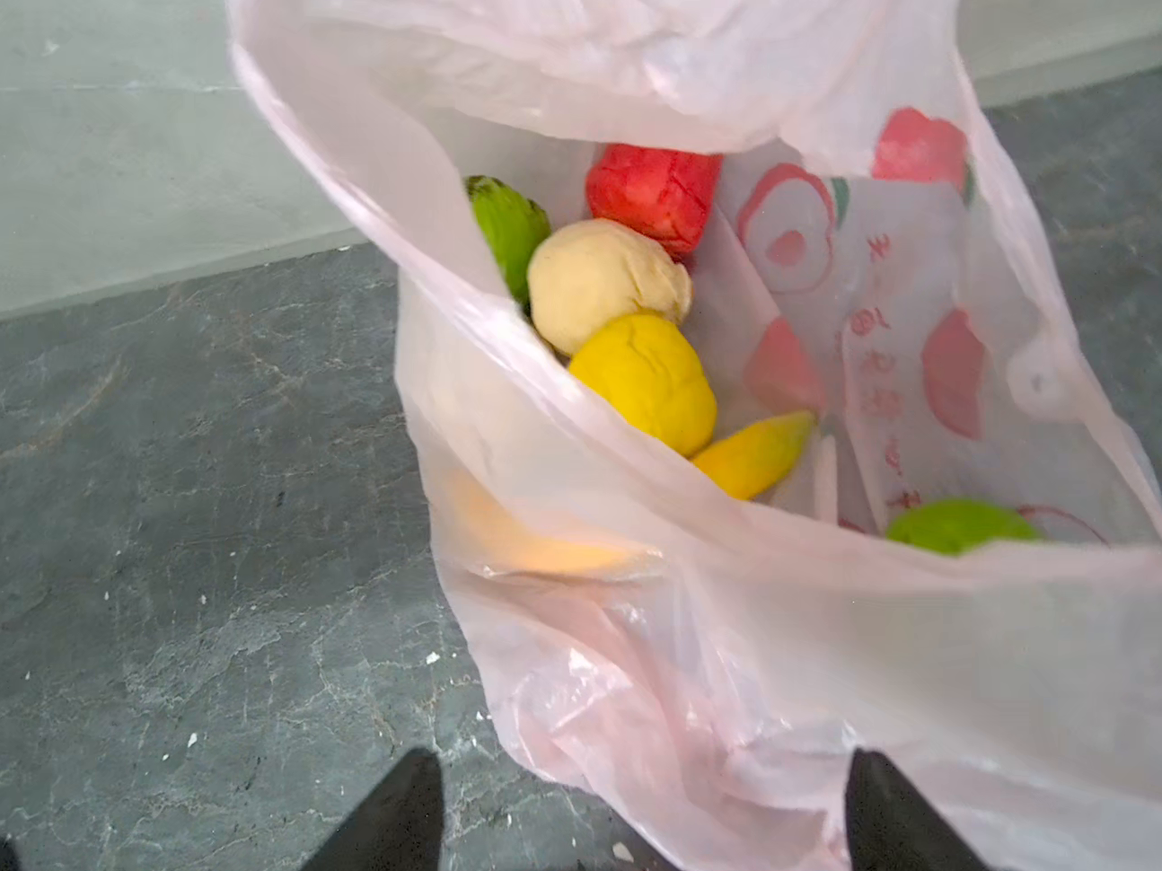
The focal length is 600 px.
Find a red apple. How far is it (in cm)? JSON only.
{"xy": [654, 197], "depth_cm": 31.3}
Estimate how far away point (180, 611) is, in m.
0.346
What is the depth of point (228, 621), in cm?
33.6
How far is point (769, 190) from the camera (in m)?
0.337
